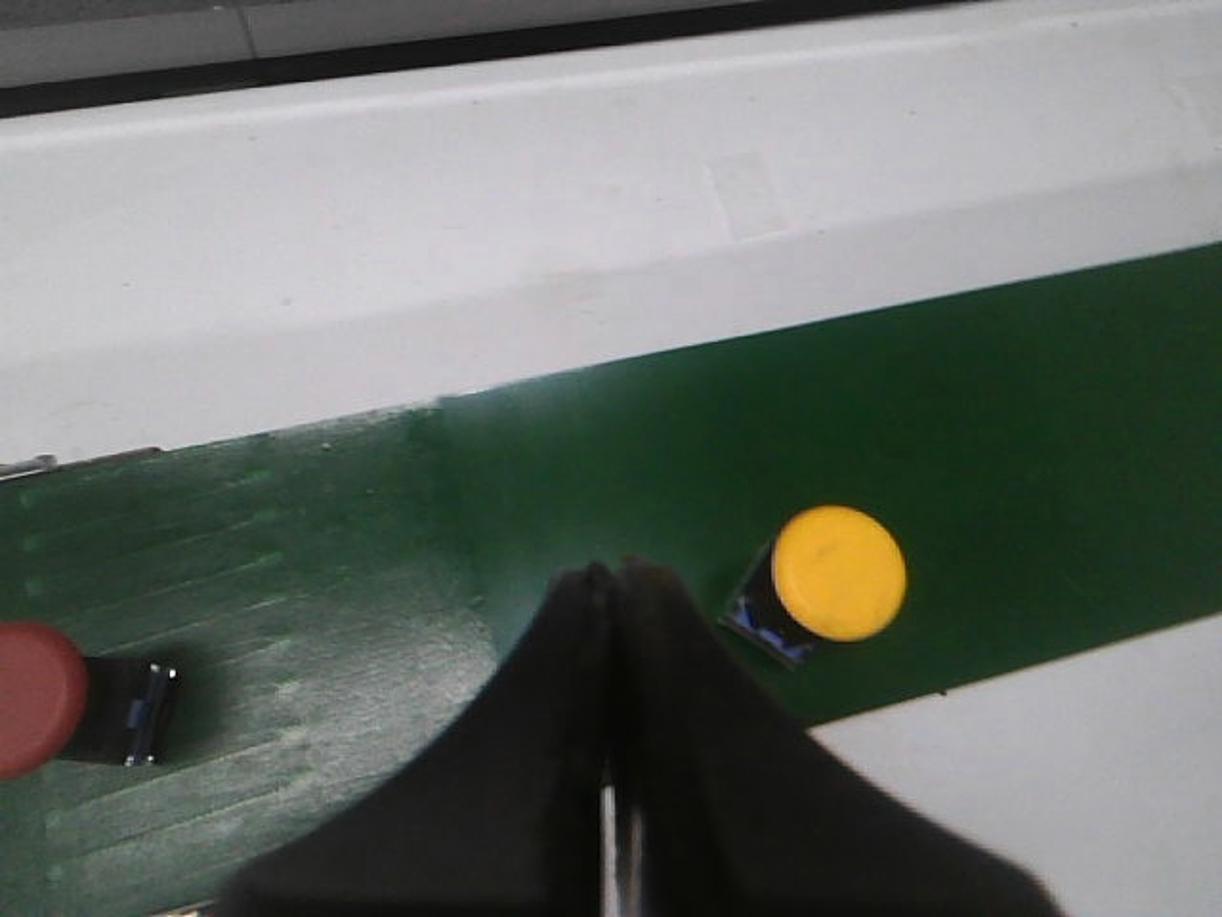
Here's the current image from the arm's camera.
Question: Which is at a greater distance from the camera, the red button near x=44, y=682 or the yellow button near x=837, y=564?
Answer: yellow button

Question: Width of the yellow button near x=837, y=564 greater than 9 cm? Write 1 for yes and 0 for no.
Answer: 0

Question: Give me the direct distance from the yellow button near x=837, y=564 to the red button near x=44, y=682. Use cm. Just the number.
Answer: 21.5

